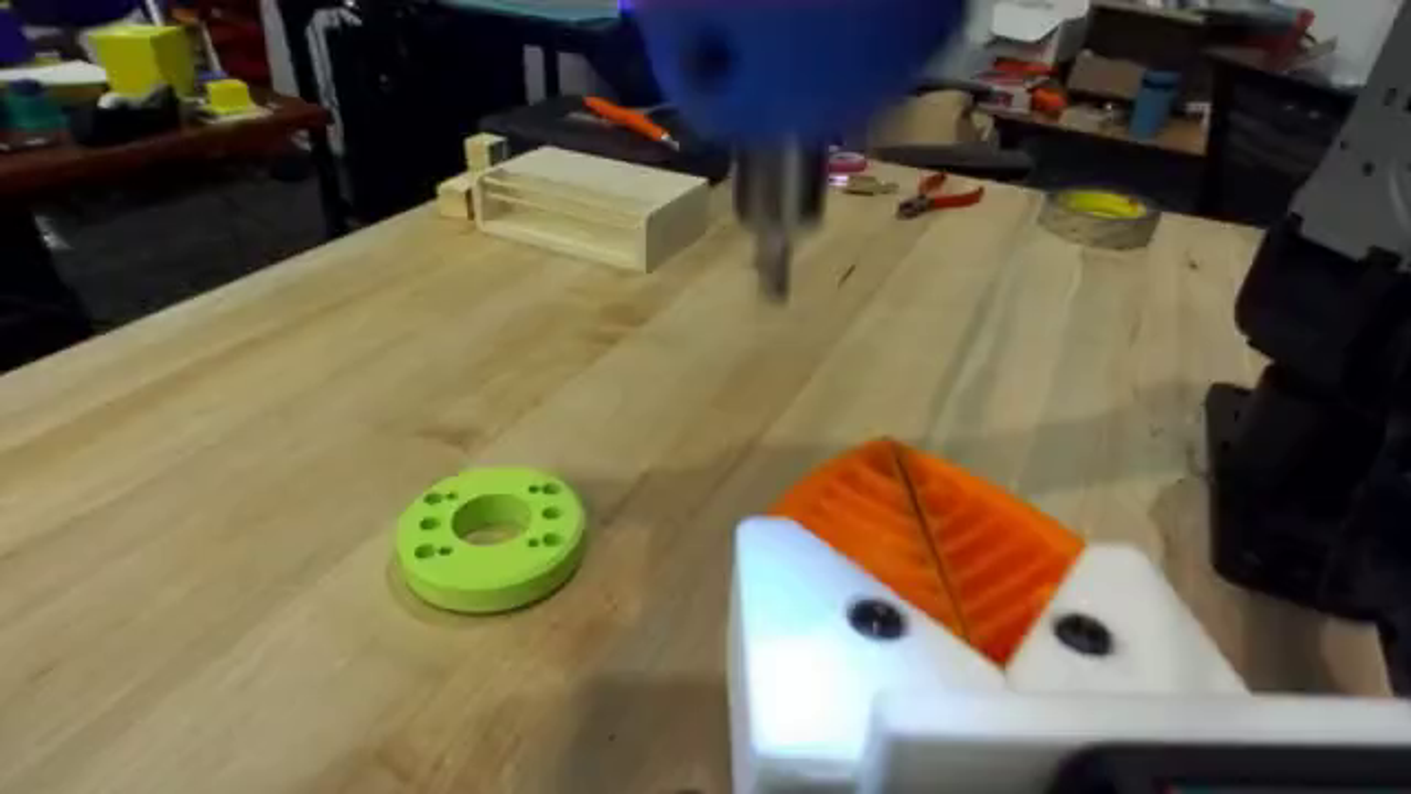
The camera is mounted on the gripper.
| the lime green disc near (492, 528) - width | 0.085 meters |
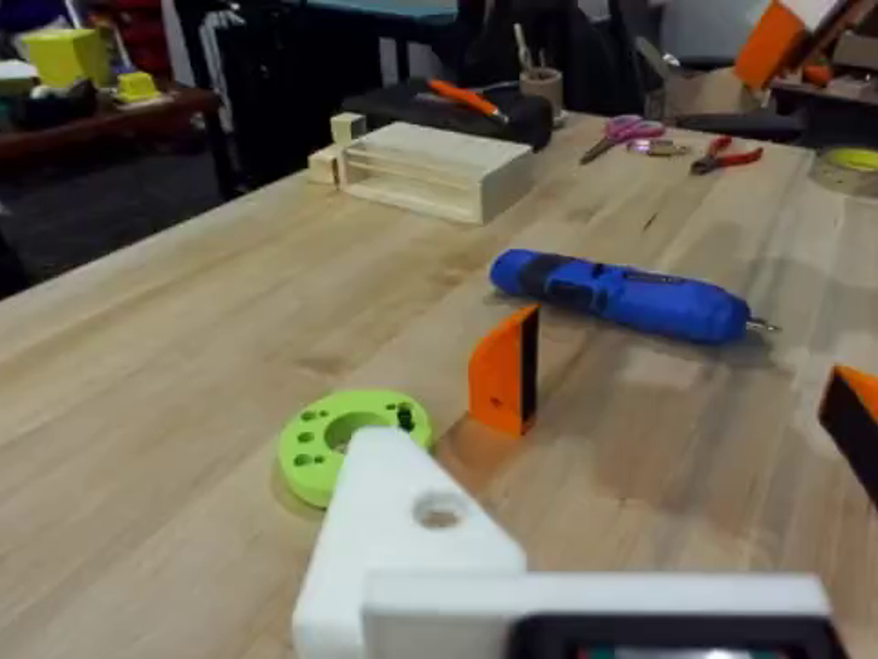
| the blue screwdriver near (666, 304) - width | 0.043 meters |
